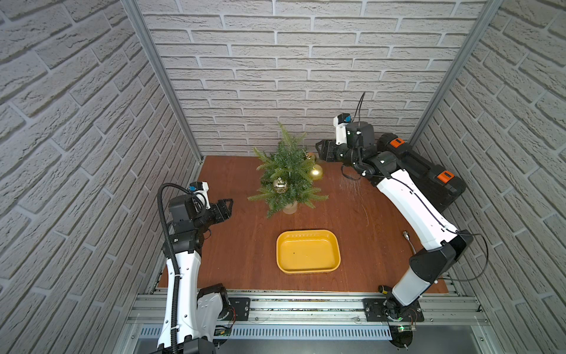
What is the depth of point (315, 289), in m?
0.80
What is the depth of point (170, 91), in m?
0.93
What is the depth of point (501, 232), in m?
0.68
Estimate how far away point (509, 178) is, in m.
0.66
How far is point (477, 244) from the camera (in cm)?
77.3
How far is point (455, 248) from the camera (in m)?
0.48
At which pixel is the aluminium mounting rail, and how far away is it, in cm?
(434, 309), 77.3 cm
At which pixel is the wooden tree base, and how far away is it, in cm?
(291, 208), 97.8 cm
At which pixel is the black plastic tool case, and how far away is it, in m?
(448, 187), 0.770 m
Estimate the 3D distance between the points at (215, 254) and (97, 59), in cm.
74.3
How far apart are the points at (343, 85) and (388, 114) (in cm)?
29.5
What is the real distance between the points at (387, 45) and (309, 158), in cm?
53.5
